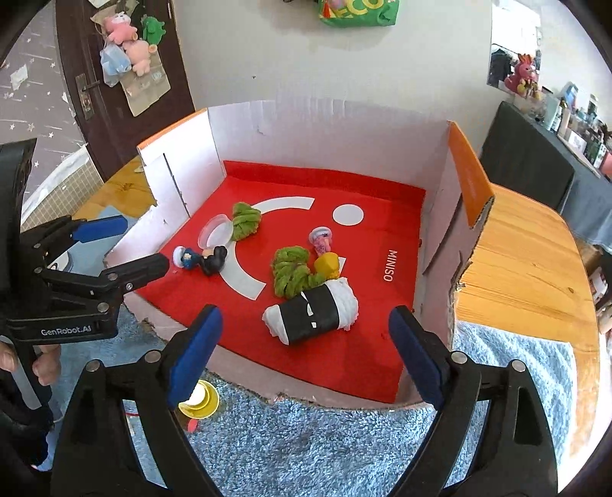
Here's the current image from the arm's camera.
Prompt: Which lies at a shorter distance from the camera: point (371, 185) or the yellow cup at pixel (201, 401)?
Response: The yellow cup at pixel (201, 401) is the nearer one.

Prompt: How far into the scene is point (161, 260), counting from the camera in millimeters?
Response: It's roughly 143 millimetres from the lens.

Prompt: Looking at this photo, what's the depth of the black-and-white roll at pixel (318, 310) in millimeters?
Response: Estimated at 150 millimetres.

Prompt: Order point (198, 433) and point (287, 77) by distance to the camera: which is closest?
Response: I'd say point (198, 433).

